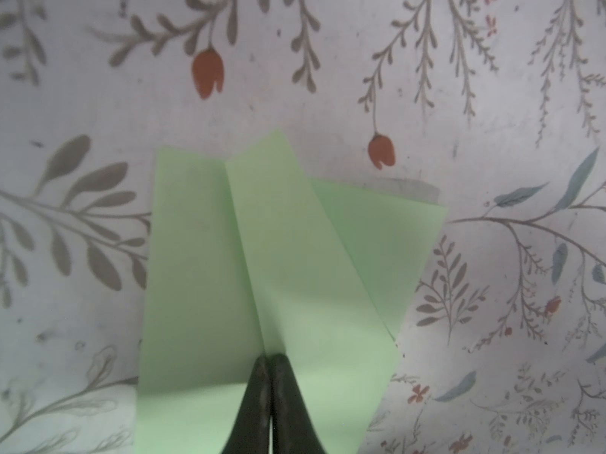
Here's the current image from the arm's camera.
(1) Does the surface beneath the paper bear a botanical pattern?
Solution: Yes, the surface is decorated with a pattern of leaves and branches.
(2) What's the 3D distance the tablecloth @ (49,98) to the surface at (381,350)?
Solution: roughly 135 millimetres
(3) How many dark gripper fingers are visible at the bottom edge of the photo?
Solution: Two gripper fingers.
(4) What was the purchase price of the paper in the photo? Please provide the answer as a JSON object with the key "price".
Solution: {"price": "cannot be determined from the photo"}
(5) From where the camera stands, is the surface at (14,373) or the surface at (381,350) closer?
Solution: The surface at (14,373) is closer.
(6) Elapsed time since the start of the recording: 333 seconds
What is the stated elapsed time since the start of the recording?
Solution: The stated elapsed time is 333 seconds.
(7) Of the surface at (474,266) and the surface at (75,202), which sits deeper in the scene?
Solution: the surface at (474,266)
